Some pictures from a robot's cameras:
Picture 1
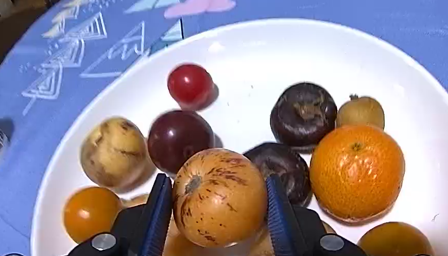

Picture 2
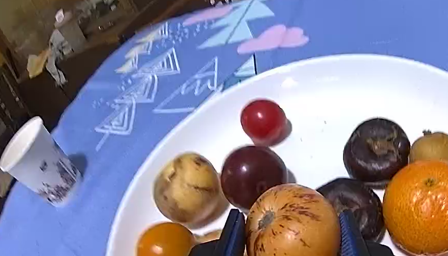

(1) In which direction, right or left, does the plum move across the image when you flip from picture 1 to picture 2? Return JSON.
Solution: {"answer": "right"}
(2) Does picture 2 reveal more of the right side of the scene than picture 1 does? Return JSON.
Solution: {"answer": "no"}
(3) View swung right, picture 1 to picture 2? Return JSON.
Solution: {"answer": "no"}
